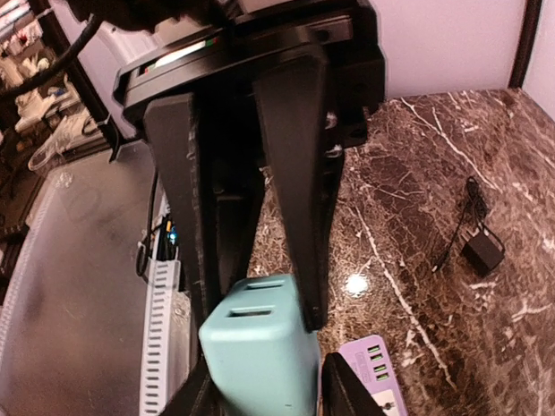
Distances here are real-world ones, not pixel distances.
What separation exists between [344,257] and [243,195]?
11.34 inches

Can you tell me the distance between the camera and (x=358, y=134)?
12.5cm

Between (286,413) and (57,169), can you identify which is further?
(57,169)

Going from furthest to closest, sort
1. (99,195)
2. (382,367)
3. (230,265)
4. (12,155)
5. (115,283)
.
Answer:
(12,155)
(99,195)
(115,283)
(382,367)
(230,265)

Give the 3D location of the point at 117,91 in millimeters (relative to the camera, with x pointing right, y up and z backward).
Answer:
(-62, 45, -102)

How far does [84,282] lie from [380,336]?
17.64 inches

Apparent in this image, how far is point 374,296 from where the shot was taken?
346 millimetres

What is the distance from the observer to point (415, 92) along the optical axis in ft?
2.050

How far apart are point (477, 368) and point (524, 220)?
0.237 meters

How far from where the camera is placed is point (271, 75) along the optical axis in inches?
3.16

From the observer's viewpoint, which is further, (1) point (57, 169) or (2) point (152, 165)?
(1) point (57, 169)

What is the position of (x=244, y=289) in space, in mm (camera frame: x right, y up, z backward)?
(-10, -26, -96)

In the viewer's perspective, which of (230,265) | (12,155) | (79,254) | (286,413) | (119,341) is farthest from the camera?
(12,155)

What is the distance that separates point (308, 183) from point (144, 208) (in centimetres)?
48.7

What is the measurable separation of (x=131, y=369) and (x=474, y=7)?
0.895 meters

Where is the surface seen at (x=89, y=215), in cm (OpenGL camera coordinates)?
(-36.6, -1.3, -52.3)

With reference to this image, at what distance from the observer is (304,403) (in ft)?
0.230

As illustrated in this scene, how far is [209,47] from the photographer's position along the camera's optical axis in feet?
0.291

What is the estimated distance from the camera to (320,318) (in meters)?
0.082

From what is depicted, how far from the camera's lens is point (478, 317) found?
29.9 cm

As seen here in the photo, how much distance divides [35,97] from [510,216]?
56.78 inches

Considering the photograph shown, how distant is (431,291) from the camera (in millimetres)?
334

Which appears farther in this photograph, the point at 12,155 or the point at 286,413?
the point at 12,155
